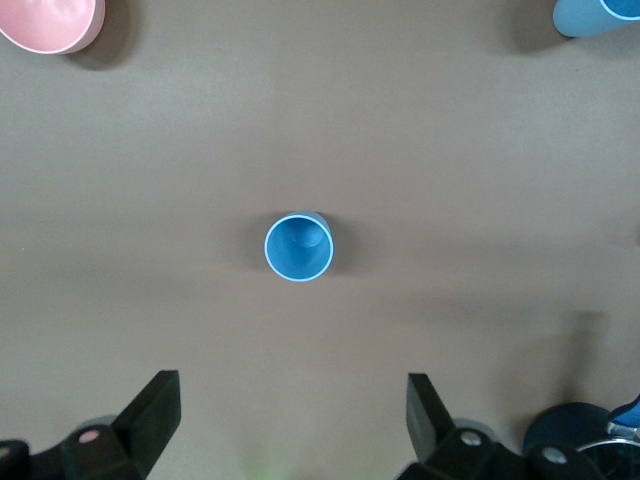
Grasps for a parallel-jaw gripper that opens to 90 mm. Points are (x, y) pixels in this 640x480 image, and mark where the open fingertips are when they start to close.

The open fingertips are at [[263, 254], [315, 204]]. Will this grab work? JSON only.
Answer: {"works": true}

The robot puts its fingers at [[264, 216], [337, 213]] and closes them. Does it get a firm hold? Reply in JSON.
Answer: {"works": false, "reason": "off_balance"}

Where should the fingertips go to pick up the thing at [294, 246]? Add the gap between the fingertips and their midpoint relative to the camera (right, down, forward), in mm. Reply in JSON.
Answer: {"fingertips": [[266, 228], [334, 258]], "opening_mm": 90, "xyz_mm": [-26, 2, 468]}

